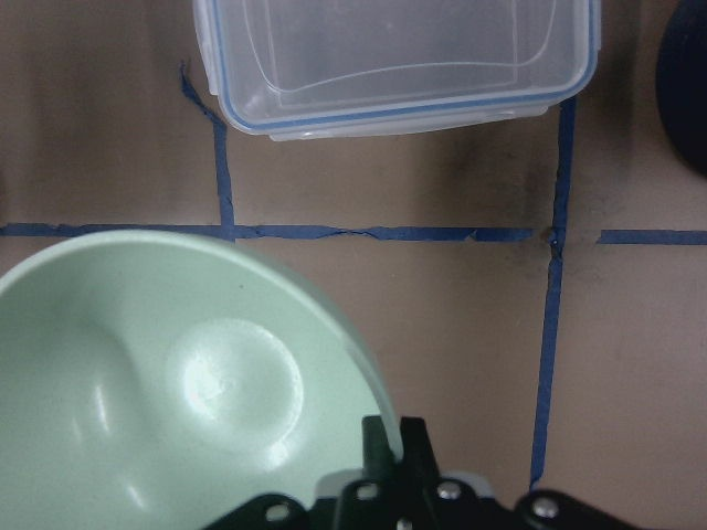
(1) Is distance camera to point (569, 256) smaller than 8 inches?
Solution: No
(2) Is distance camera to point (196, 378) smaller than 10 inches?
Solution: Yes
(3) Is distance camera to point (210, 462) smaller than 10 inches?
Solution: Yes
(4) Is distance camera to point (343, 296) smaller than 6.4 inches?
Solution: No
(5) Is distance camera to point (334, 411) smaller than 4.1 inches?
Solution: No
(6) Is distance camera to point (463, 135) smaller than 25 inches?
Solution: Yes
